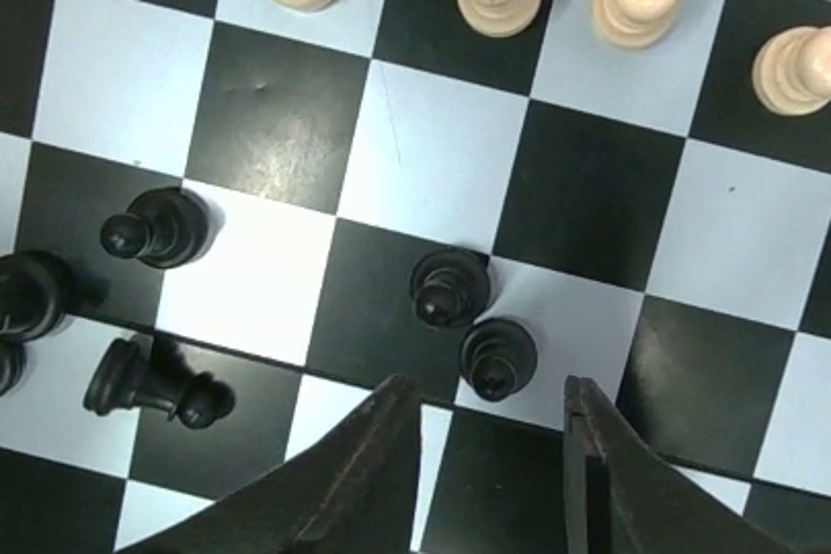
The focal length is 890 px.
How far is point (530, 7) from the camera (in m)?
0.161
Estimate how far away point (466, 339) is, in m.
0.174
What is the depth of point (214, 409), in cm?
17.8
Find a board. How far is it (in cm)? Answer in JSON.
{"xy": [772, 269], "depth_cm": 17.6}
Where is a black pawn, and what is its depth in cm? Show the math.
Position in the image: (132, 386)
Edges: (95, 370), (216, 420)
Size in the image = √((216 - 95)² + (420 - 370)²) = 131 px
Real size ≈ 2.5 cm
Distance from the camera = focal length × real size / size in the image = 890 × 2.5 / 131 = 17.0 cm
